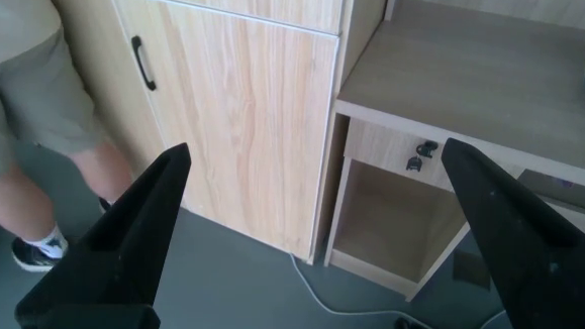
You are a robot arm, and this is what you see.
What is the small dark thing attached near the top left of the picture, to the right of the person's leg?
A door handle
Tell me whether point 270,311 is closer to the camera than the pale wood cabinet door seen at 233,130. Return JSON.
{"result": false}
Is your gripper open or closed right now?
My gripper is open, with a wide gap between its two fingers.
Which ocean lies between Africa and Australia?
The Indian Ocean lies between Africa and Australia.
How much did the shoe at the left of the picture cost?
I can't tell what the shoe cost from a photo.
Which lies at a shorter distance from the camera: point 482,115 or point 204,217? Return JSON.
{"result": "point 482,115"}
